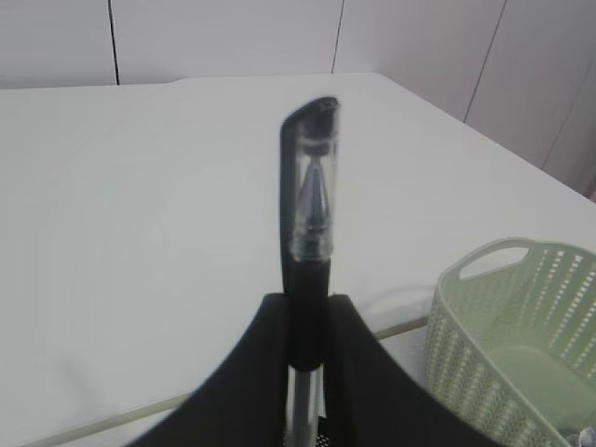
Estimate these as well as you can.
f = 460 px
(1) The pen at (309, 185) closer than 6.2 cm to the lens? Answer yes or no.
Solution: No.
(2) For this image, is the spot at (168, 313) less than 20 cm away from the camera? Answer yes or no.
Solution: No.
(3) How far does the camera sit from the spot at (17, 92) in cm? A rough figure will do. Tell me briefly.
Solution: 65 cm.
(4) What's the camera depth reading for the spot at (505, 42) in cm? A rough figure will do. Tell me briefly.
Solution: 103 cm from the camera.
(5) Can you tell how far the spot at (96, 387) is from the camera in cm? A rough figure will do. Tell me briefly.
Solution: It's 30 cm away.
